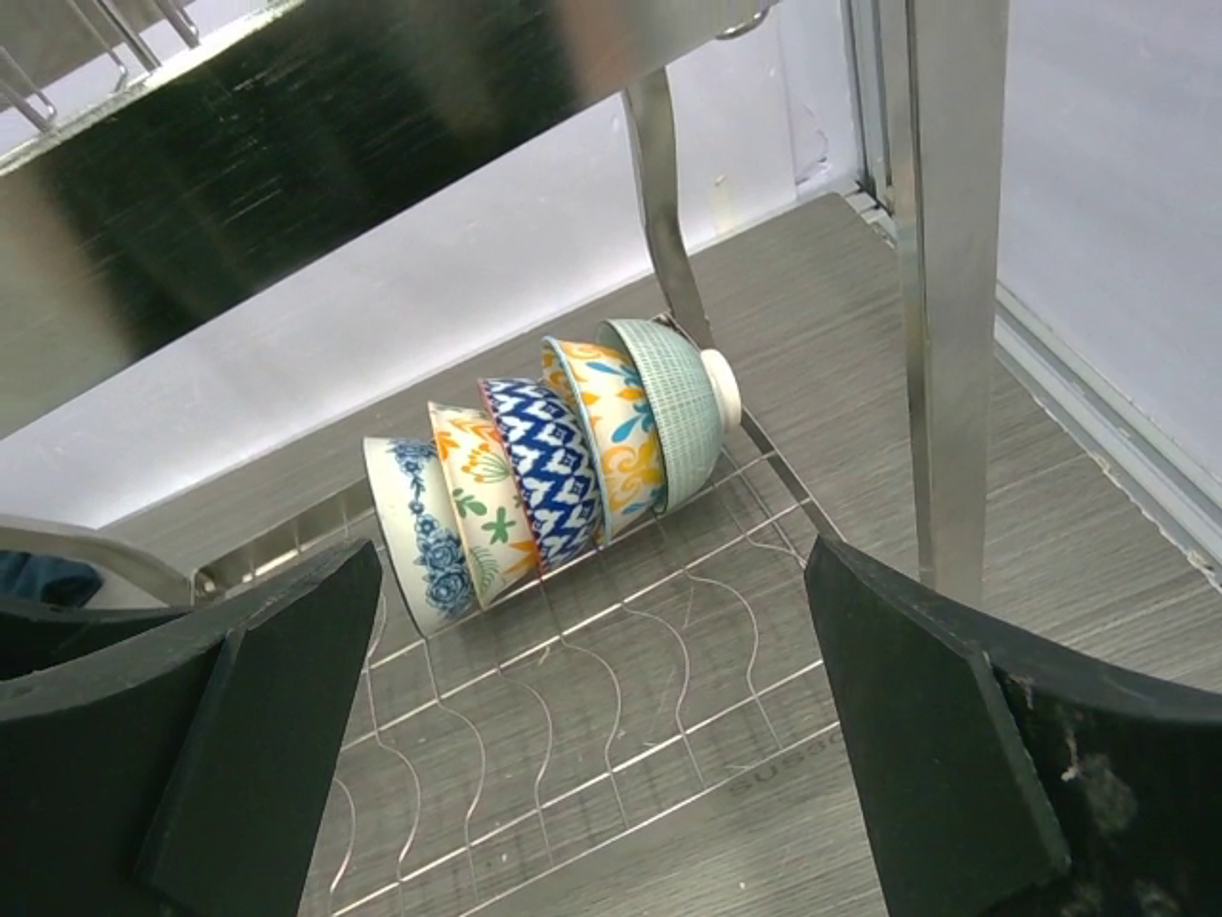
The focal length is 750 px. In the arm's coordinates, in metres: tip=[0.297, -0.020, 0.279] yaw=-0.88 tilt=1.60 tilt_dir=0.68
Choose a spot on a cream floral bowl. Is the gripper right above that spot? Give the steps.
Cream floral bowl: pixel (493, 526)
Spot straight below the gripper: (807, 875)
Error right in the image ≈ -0.111 m
Error up in the image ≈ 0.142 m
Image right, in the arm's axes = (cos(yaw), sin(yaw)) = (cos(-0.88), sin(-0.88)) = (0.637, -0.771)
Image up, in the arm's axes = (-sin(yaw), cos(yaw)) = (0.771, 0.637)
Move = error right × image right + error up × image up = -0.111 × (0.637, -0.771) + 0.142 × (0.771, 0.637) = (0.039, 0.176) m
New position = tip + move = (0.297, -0.020) + (0.039, 0.176) = (0.336, 0.156) m
Distance to move = √(0.039² + 0.176²) = 0.180 m
Lined up (within 0.02 m)? 0.180 ≥ 0.02, so no
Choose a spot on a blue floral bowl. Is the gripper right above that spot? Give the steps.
Blue floral bowl: pixel (409, 488)
Spot straight below the gripper: (807, 875)
Error right in the image ≈ -0.150 m
Error up in the image ≈ 0.161 m
Image right, in the arm's axes = (cos(yaw), sin(yaw)) = (cos(-0.88), sin(-0.88)) = (0.637, -0.771)
Image up, in the arm's axes = (-sin(yaw), cos(yaw)) = (0.771, 0.637)
Move = error right × image right + error up × image up = -0.150 × (0.637, -0.771) + 0.161 × (0.771, 0.637) = (0.029, 0.218) m
New position = tip + move = (0.297, -0.020) + (0.029, 0.218) = (0.326, 0.198) m
Distance to move = √(0.029² + 0.218²) = 0.220 m
Lined up (within 0.02 m)? 0.220 ≥ 0.02, so no
